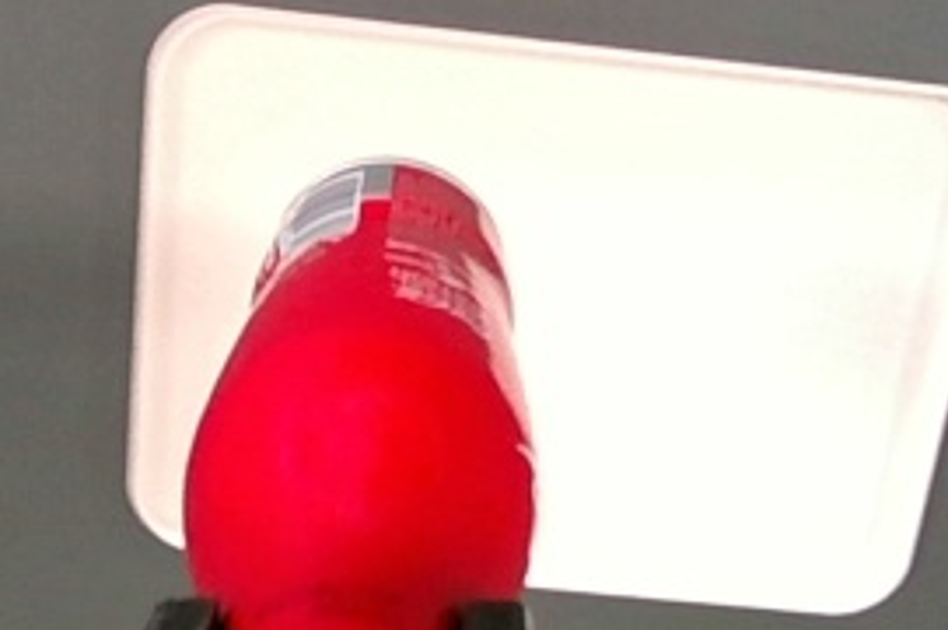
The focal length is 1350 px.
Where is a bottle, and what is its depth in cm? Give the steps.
Location: (358, 491)
Edge pixels: (201, 589), (513, 597)
Size in pixels = √((513 − 201)² + (597 − 589)²) = 312 px
Actual size ≈ 3.7 cm
Depth = focal length × actual size / size in pixels = 1350 × 3.7 / 312 = 16.0 cm
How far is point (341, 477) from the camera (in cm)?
15.8
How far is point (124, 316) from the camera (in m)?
0.616
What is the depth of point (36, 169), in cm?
59.5
